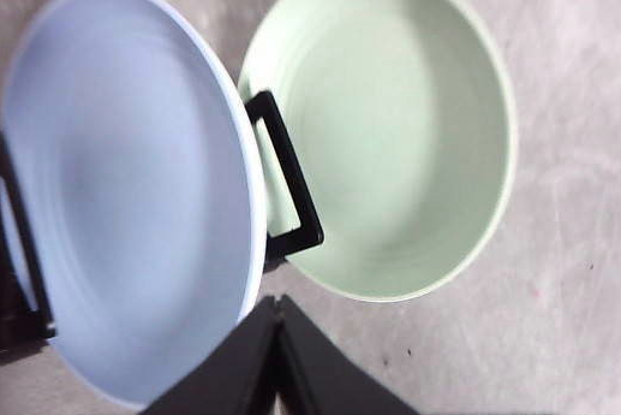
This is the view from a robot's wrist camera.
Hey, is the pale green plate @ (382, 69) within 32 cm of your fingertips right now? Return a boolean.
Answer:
true
